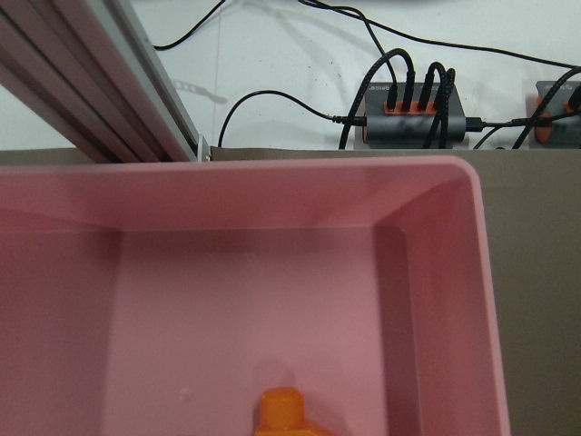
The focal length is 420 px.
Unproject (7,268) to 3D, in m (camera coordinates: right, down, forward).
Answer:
(-0.200, 0.036, 0.294)

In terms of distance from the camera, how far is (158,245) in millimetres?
296

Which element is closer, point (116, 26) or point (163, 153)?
point (116, 26)

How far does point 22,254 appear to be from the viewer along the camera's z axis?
0.973 feet

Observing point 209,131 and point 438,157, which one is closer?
point 438,157

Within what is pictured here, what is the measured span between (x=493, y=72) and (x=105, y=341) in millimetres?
447

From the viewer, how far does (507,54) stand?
0.453 m

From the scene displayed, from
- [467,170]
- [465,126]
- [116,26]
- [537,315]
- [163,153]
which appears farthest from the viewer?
[465,126]

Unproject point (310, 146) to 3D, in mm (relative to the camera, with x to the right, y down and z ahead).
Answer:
(20, -72, 430)

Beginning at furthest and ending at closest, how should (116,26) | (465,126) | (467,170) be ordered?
(465,126), (467,170), (116,26)

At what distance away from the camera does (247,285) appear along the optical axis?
288mm

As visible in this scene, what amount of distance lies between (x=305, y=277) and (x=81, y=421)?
0.560ft

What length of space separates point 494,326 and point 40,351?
27.7 cm

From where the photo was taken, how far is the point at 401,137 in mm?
401

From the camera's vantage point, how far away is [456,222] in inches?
8.52

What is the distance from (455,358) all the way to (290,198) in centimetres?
12.3

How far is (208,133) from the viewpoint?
0.436 metres

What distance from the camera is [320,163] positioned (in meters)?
0.203

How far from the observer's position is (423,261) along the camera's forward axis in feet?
0.878

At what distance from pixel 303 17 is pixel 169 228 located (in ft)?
1.013

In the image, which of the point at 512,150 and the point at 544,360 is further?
the point at 512,150

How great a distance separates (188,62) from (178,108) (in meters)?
0.249

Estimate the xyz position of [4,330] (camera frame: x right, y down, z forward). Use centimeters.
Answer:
(-19.5, 7.7, 28.3)
